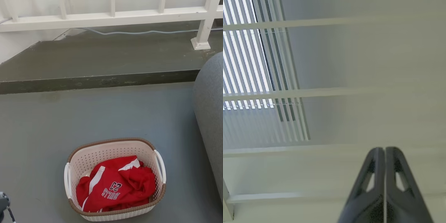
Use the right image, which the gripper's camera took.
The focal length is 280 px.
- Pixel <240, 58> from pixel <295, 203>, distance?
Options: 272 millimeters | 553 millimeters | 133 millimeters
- 553 millimeters
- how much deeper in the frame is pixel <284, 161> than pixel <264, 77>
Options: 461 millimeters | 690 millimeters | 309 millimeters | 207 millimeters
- 207 millimeters
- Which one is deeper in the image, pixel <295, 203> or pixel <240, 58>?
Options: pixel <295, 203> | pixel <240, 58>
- pixel <295, 203>
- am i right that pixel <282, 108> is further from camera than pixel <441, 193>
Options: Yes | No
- Yes
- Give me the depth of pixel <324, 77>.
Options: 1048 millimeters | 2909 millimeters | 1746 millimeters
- 1048 millimeters
